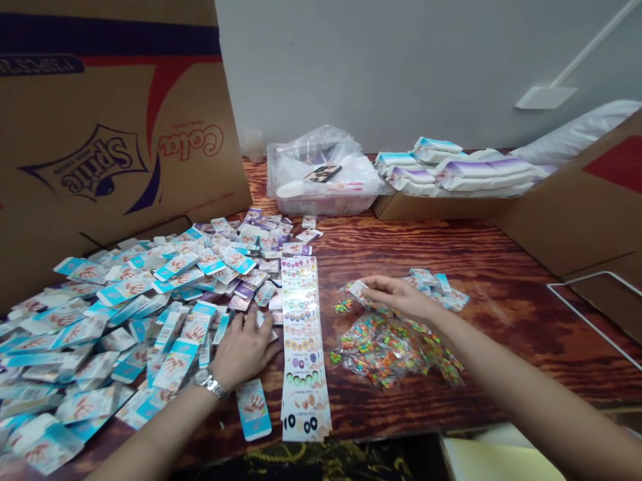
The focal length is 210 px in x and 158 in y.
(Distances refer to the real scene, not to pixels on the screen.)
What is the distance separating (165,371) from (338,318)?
0.32m

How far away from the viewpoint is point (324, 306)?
46.8cm

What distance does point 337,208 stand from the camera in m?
0.68

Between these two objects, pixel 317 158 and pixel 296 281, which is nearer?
pixel 296 281

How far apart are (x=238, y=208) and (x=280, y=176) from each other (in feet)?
0.60

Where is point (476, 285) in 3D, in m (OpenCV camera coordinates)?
(0.385, 0.149, 0.588)

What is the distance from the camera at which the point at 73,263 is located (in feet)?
1.09

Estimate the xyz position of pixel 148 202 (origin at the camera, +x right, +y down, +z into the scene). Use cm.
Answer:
(-37.5, -11.1, 40.7)

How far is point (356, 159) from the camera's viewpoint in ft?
2.34

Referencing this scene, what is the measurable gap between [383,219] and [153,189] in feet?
2.15

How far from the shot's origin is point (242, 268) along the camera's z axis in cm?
40.9

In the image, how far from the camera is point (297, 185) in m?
0.51

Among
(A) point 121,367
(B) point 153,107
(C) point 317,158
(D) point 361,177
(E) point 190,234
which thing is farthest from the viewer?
(C) point 317,158

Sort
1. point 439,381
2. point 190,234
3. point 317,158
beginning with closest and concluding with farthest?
point 439,381 < point 190,234 < point 317,158

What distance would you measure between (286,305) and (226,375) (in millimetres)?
173

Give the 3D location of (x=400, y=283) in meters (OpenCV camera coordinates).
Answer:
(0.128, 0.094, 0.370)

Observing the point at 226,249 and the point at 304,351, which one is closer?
the point at 304,351

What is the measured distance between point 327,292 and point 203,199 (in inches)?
17.52

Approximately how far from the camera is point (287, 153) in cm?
72.5

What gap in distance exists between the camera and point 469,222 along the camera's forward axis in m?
0.79

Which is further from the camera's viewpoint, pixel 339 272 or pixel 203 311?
pixel 339 272

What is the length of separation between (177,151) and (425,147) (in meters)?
0.67

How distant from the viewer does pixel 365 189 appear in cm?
62.8
